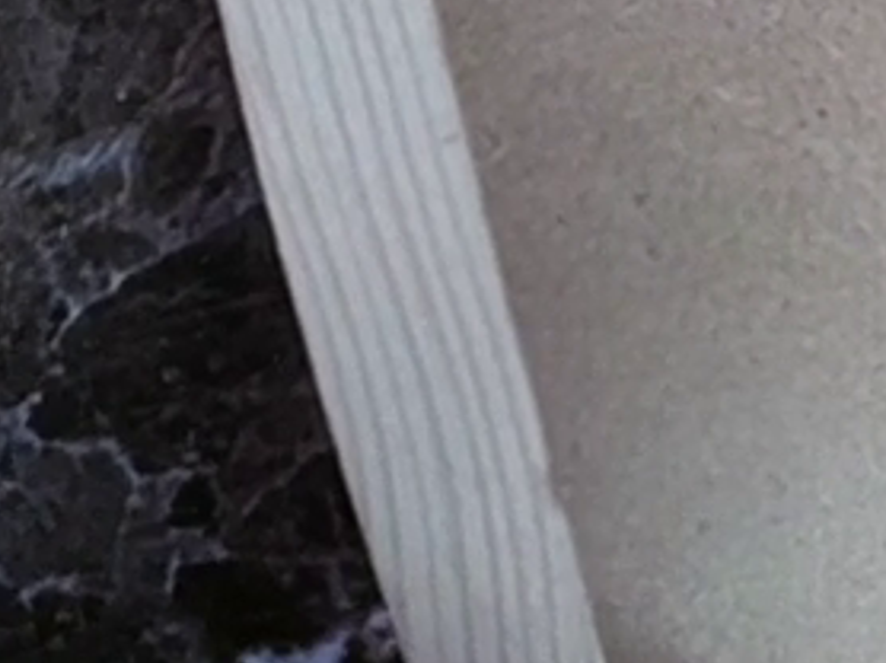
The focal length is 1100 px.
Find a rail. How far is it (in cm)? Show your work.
Pixel: (352, 186)
Opposite edges: (286, 272), (487, 220)
Apparent size = √((487 − 286)² + (272 − 220)²) = 208 px
Actual size ≈ 1.4 cm
Depth = focal length × actual size ÷ apparent size = 1100 × 1.4 ÷ 208 = 7.4 cm
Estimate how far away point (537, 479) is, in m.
0.078
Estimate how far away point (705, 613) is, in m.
0.093
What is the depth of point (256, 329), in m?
0.090
